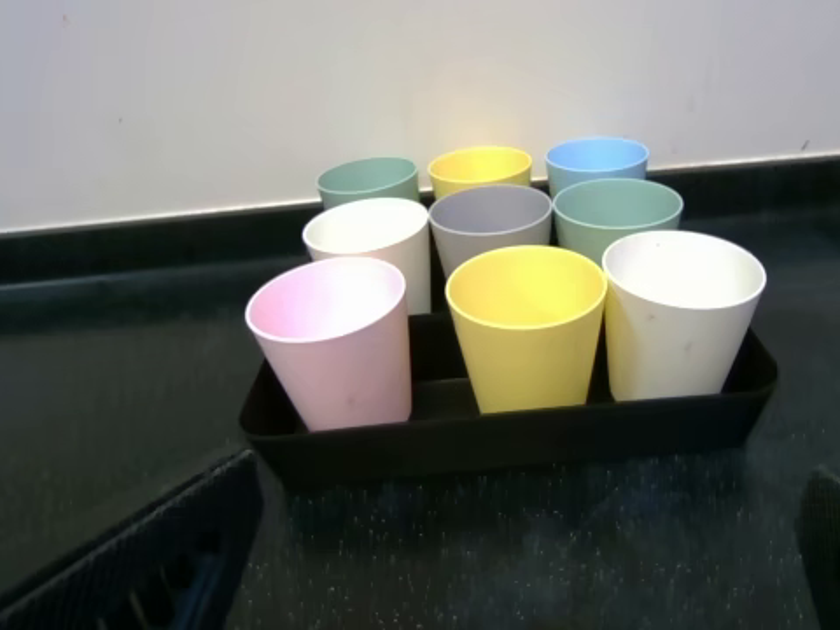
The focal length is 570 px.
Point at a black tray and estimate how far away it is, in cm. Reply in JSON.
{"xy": [478, 445], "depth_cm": 29.4}
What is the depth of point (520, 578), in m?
0.26
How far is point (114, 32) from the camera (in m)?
0.48
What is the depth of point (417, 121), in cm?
54.0
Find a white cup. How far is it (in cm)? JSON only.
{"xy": [681, 312], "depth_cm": 27.3}
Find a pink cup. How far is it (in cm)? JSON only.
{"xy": [331, 342], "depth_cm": 26.3}
